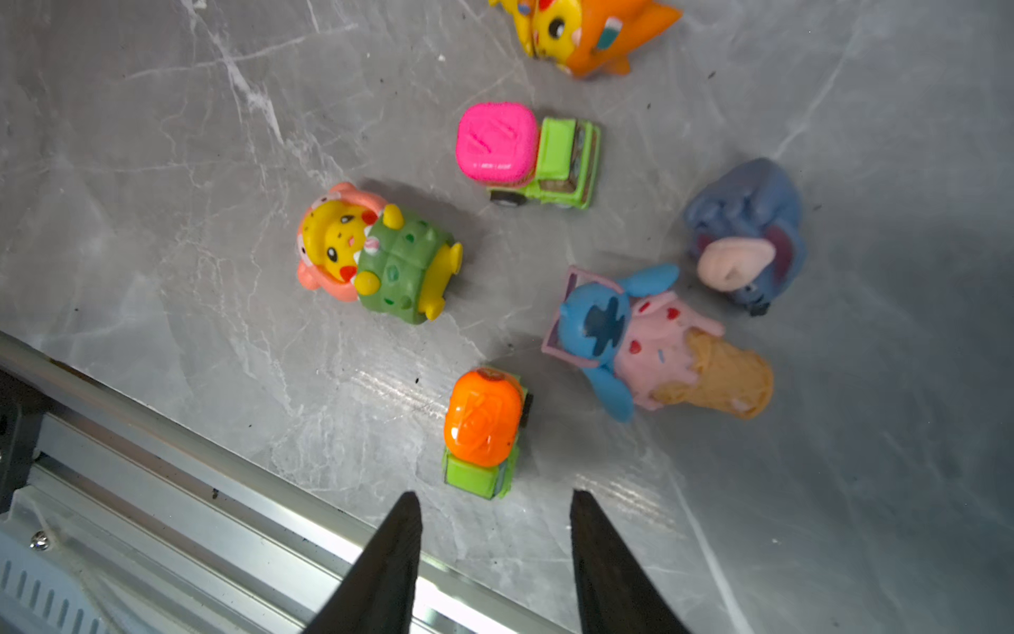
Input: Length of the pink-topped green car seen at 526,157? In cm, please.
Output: That's around 5.4 centimetres.
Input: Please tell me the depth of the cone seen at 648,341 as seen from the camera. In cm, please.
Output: The camera is 11.3 centimetres from the cone seen at 648,341.
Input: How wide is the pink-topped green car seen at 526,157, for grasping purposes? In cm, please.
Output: Around 3.4 centimetres, I'd say.
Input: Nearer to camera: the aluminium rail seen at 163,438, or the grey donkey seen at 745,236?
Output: the grey donkey
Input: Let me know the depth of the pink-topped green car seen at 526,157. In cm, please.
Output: Its depth is about 12.3 centimetres.
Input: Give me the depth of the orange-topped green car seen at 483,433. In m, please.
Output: I'd say 0.123 metres.
